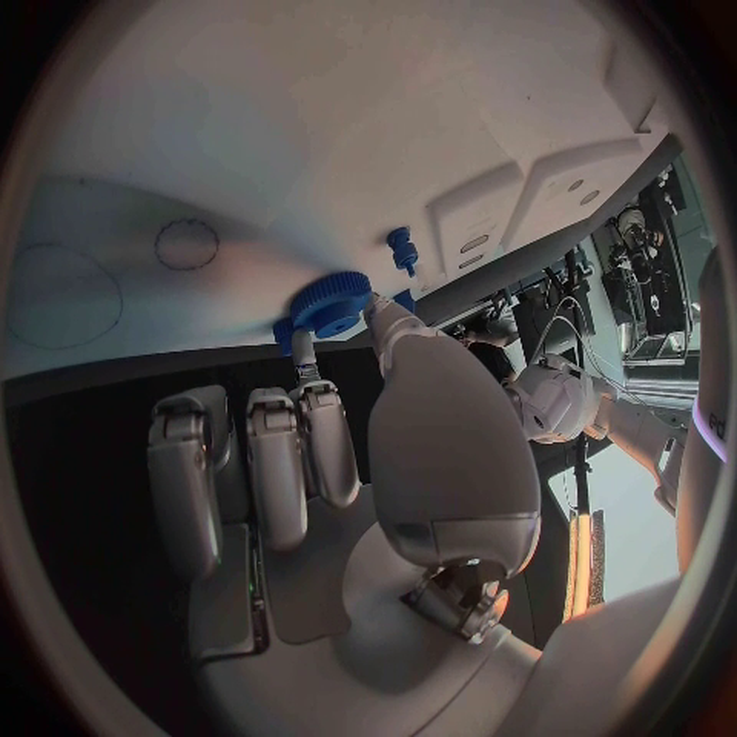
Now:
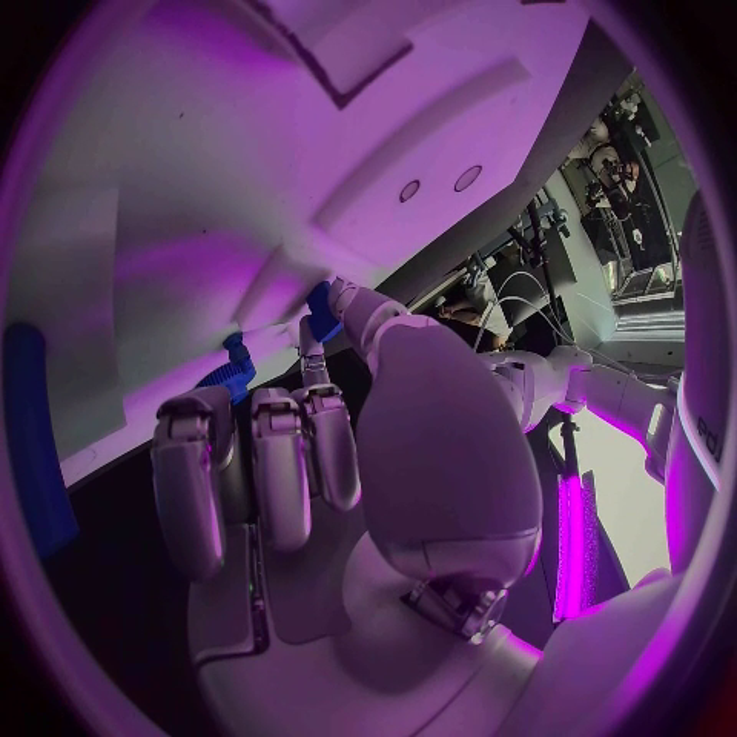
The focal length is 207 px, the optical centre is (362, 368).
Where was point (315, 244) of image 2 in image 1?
[521, 185]
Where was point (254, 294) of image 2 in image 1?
[474, 189]
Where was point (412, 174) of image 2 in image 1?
[581, 176]
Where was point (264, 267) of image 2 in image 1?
[496, 173]
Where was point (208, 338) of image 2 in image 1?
[401, 206]
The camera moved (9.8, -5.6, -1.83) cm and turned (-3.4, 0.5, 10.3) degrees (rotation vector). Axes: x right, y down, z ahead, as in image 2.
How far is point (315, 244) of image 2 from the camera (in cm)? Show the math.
Same point in image 1: (521, 185)
Lens distortion: too large to triangulate
Depth ≈ 9.5 cm
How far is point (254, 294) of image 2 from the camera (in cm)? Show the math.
Same point in image 1: (474, 189)
Lens distortion: too large to triangulate
Depth ≈ 9.6 cm
